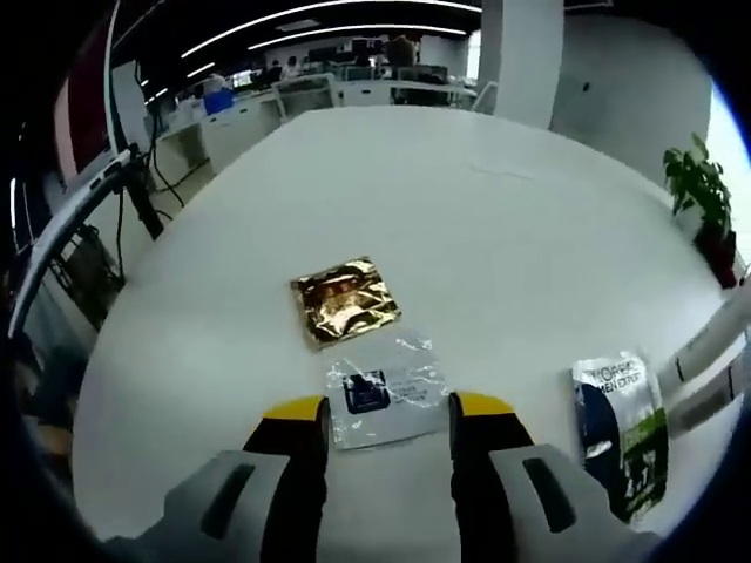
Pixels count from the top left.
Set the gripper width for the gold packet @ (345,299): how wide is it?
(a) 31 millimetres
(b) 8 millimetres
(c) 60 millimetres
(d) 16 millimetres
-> (c)
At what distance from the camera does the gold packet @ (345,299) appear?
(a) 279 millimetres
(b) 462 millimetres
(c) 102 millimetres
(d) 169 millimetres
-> (d)
